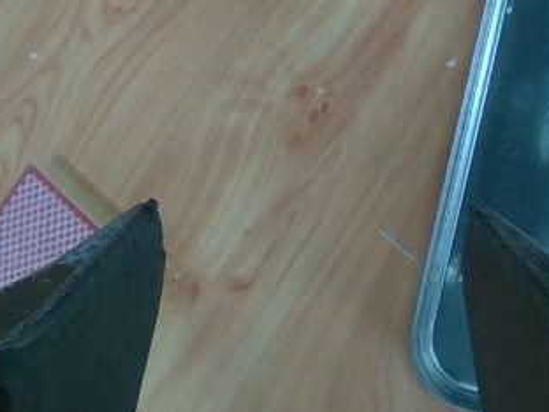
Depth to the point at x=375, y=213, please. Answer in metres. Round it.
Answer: About 0.28 metres.
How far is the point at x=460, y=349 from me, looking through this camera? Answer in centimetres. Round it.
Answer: About 27 centimetres.
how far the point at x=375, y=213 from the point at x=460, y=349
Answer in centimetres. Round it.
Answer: About 6 centimetres.
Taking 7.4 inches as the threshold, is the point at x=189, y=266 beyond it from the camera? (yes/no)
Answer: Yes.
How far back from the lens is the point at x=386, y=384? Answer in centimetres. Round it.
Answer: About 28 centimetres.
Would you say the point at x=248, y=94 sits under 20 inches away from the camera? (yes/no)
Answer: Yes.
